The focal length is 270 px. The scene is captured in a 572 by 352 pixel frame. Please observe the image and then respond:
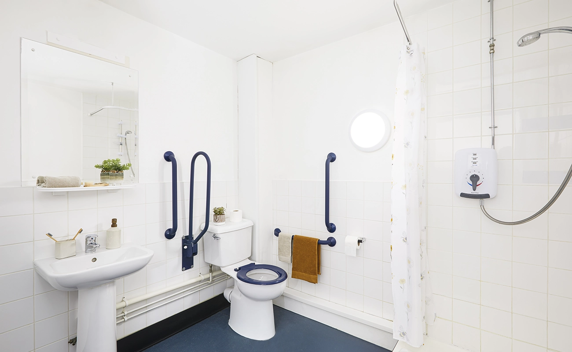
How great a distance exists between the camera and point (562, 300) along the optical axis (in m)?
1.44

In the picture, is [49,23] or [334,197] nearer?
[49,23]

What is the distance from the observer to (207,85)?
242 cm

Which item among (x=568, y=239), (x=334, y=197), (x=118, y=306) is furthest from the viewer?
(x=334, y=197)

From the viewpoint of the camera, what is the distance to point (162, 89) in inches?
82.2

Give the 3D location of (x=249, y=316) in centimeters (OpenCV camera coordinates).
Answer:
(-29, 109, 210)

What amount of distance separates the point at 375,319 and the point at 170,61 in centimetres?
253

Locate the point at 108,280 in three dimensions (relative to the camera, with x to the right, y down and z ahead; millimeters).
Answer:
(-963, 569, 1461)

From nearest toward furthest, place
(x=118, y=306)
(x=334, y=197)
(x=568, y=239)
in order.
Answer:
(x=568, y=239), (x=118, y=306), (x=334, y=197)

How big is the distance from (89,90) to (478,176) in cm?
245

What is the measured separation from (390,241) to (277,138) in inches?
54.6

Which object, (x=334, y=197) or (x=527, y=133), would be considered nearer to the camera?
(x=527, y=133)

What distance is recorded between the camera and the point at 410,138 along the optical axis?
1.66m

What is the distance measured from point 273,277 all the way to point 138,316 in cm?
102

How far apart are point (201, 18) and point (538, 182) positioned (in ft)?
7.80

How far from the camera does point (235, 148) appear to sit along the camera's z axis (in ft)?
8.75

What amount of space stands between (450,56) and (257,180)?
69.0 inches

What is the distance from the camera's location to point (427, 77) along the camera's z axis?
1845 millimetres

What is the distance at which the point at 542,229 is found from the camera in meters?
1.49

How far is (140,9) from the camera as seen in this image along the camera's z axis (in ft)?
6.03

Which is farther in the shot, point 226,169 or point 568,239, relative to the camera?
point 226,169

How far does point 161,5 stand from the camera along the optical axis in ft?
5.90

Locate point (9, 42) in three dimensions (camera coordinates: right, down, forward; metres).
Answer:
(-1.48, -0.71, 1.43)
